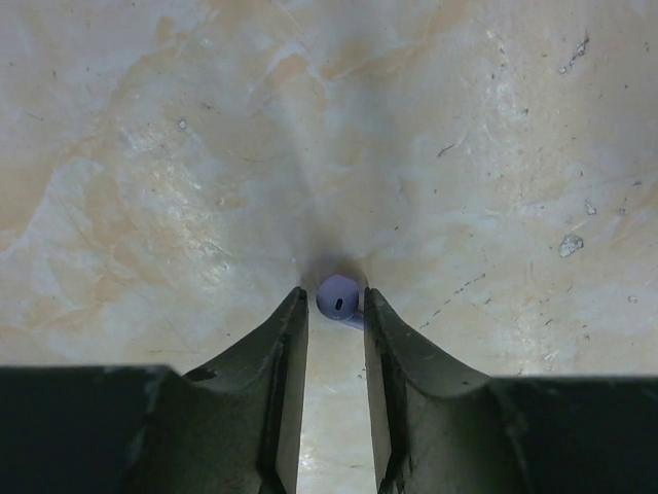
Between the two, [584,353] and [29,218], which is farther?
[584,353]

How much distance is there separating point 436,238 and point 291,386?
0.253ft

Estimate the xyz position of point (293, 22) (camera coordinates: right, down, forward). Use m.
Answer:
(-0.012, -0.064, 0.113)

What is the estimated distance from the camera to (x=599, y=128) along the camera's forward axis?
12.7 centimetres

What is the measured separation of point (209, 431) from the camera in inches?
1.81

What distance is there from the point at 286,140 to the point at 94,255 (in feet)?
0.27

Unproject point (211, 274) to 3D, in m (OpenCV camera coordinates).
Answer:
(-0.045, 0.010, 0.148)

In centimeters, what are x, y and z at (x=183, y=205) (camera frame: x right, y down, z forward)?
(-5.1, -1.4, 13.6)

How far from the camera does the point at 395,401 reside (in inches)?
2.72

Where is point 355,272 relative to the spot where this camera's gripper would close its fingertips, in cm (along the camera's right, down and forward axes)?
(0.7, -1.0, 0.0)

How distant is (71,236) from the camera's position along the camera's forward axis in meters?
0.14

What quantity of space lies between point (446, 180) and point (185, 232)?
92mm

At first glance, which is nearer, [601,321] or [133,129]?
[133,129]

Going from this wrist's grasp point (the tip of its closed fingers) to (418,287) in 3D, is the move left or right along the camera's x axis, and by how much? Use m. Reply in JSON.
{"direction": "right", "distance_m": 0.031}

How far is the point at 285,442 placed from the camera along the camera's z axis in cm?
8.4

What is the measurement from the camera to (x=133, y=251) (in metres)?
0.14

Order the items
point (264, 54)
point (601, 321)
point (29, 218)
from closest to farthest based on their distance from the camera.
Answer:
point (264, 54) < point (29, 218) < point (601, 321)

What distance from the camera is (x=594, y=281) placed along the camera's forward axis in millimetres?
153

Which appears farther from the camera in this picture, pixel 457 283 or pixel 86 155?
pixel 457 283

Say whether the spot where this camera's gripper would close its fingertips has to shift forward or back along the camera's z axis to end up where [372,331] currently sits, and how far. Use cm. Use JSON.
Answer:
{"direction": "back", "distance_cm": 3.7}

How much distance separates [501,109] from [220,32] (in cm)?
8.7

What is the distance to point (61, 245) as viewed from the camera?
0.466 feet

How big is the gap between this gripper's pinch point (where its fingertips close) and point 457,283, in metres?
0.05

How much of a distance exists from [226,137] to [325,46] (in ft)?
0.13

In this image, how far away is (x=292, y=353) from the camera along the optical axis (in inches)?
3.75

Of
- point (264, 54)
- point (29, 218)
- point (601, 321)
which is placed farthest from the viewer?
point (601, 321)
